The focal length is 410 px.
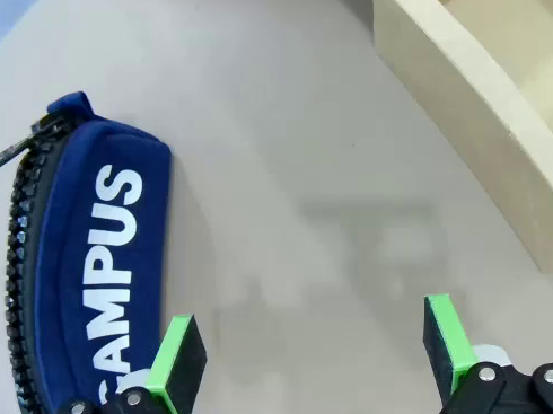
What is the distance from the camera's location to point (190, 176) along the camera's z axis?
26.6 centimetres

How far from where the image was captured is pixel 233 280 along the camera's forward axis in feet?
0.832

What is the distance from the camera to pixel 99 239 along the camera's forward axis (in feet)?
0.714

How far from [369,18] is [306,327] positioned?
20.4 centimetres

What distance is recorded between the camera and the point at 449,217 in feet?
0.748

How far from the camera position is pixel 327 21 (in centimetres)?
25.5

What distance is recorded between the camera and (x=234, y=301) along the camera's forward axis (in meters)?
0.252

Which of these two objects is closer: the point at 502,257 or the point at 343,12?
the point at 502,257

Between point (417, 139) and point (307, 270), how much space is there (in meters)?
0.104

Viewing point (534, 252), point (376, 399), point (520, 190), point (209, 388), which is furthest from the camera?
point (209, 388)

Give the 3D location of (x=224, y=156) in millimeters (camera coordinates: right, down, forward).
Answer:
(-34, -33, 262)

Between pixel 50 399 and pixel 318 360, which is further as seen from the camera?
pixel 318 360

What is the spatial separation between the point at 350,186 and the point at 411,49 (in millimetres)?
91

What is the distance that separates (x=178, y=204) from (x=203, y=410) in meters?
0.140

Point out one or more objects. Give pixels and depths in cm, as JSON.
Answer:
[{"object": "navy pouch", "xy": [90, 261], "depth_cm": 21.1}]

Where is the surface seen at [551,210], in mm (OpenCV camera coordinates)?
(118, 2, 150)

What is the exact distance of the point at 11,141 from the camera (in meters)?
0.308

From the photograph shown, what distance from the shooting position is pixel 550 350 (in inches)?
8.12
